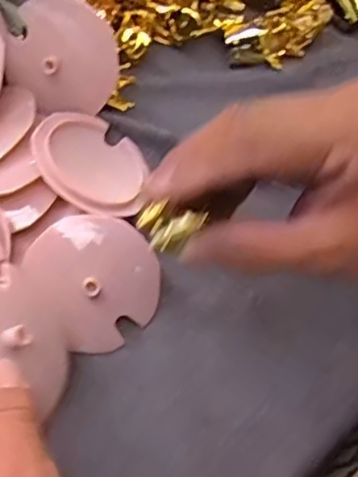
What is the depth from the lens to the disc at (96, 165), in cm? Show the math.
Edge pixels: (35, 127), (141, 206)
Physical size parallel to the image plane ≈ 8.0 cm
Size in the image = √((141 - 35)² + (206 - 127)²) = 132 px
Focal length ≈ 600 px
Depth = focal length × physical size / size in the image = 600 × 8.0 / 132 = 36.4 cm
